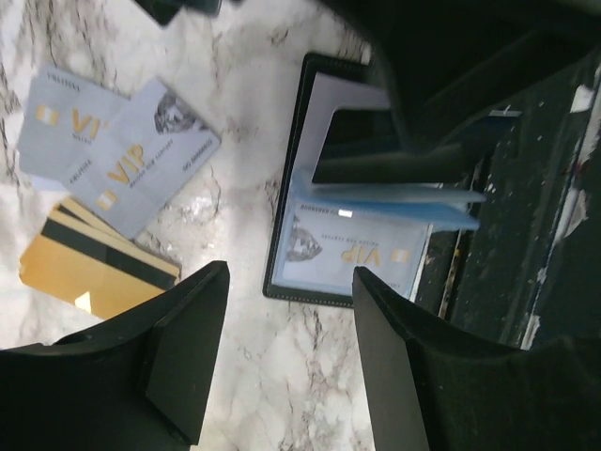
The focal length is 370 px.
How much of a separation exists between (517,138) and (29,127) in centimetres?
31.0

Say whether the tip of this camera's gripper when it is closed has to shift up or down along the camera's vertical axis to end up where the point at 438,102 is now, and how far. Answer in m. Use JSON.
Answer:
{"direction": "up", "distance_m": 0.065}

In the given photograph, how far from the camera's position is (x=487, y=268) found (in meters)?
0.270

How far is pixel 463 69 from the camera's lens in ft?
0.387

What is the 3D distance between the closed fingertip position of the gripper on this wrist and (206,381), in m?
0.050

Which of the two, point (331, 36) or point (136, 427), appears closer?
point (136, 427)

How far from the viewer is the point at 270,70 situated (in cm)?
22.3

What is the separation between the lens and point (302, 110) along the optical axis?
0.227m

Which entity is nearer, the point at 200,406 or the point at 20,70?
the point at 200,406

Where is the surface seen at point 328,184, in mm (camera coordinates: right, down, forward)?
(13, -23, 188)

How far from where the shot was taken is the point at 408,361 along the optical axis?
72 millimetres

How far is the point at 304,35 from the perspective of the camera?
0.722ft

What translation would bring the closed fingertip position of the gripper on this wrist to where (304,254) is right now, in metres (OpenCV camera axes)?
(0.008, -0.002, 0.102)

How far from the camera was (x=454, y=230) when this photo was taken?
0.277 m

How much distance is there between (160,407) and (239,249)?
16.7 cm

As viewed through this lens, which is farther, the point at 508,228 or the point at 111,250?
the point at 508,228

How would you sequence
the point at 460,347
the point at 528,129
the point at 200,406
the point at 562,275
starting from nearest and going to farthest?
1. the point at 460,347
2. the point at 200,406
3. the point at 528,129
4. the point at 562,275

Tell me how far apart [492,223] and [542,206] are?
0.038m

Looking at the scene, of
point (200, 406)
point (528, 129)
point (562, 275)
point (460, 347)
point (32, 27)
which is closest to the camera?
point (460, 347)

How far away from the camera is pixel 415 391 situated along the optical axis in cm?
6.7

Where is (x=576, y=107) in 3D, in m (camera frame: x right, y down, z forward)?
(0.186, -0.083, 0.247)

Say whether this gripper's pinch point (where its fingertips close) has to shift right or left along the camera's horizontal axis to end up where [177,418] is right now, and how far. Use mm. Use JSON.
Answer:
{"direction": "left", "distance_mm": 26}

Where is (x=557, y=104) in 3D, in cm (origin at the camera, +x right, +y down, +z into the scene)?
(17.2, -8.5, 24.6)

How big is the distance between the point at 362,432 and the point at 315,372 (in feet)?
0.224

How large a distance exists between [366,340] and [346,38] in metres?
0.186

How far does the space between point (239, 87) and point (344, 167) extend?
0.090 meters

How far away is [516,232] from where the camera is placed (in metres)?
0.265
